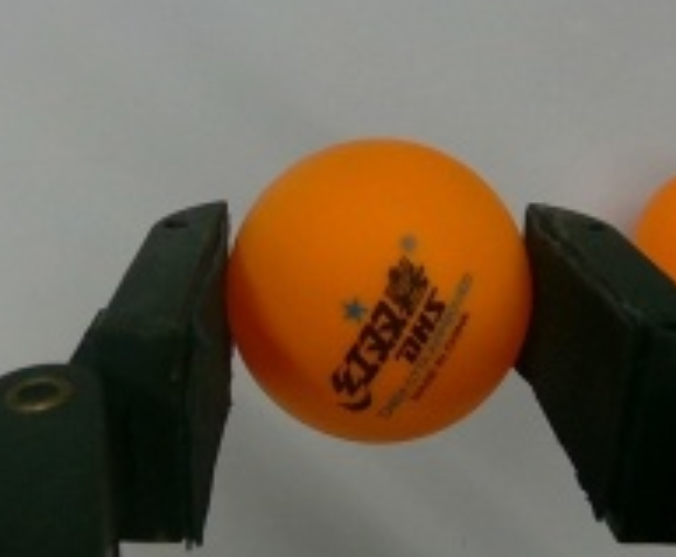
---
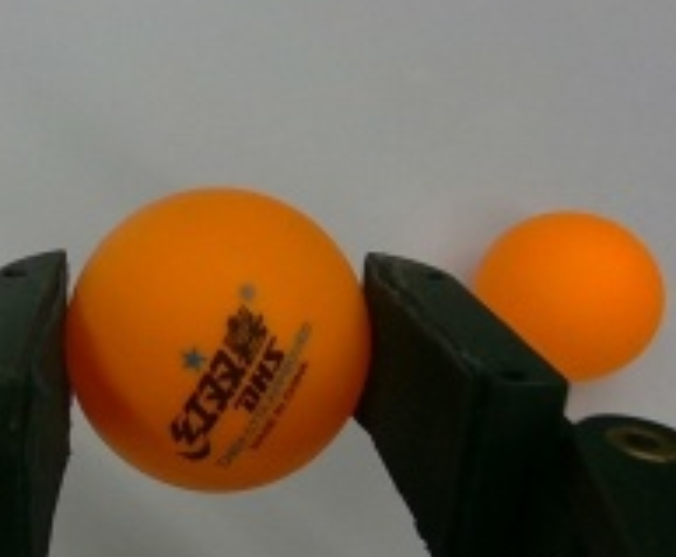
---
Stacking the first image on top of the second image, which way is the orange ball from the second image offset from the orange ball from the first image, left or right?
Left

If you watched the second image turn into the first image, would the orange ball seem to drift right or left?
Right

